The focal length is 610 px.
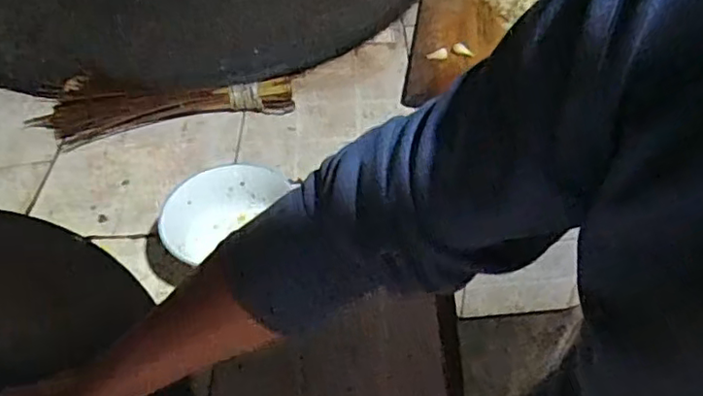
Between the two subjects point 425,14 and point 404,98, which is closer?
point 404,98

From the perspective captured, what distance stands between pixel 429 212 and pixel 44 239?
0.59 metres

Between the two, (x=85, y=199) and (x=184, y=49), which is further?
(x=184, y=49)

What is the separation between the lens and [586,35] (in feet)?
0.73

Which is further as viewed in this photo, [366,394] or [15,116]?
[15,116]

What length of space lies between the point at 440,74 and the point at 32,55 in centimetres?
63.0

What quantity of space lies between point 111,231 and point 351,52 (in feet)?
1.52

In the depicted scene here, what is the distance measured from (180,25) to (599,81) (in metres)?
0.81

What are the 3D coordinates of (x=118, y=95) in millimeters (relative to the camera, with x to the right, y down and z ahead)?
(-332, -146, 865)

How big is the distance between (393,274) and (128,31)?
75.0 centimetres

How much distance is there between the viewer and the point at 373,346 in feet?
1.91

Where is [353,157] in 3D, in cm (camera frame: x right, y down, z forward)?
(0.1, -2.4, 36.1)

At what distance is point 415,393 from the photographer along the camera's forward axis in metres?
0.56

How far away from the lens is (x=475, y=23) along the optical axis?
1.02 meters

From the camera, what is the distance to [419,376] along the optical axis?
0.57m

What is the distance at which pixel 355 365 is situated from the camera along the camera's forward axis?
576 millimetres

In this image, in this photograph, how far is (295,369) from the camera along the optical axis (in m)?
0.58

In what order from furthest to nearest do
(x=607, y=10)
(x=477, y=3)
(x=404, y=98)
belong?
(x=477, y=3)
(x=404, y=98)
(x=607, y=10)

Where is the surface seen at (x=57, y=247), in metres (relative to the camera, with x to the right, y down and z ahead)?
(-0.355, 0.059, 0.732)

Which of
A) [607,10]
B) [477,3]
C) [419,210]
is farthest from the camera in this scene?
[477,3]

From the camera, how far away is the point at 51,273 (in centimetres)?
73.7

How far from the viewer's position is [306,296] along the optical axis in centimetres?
35.5

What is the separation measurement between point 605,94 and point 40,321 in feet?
2.37
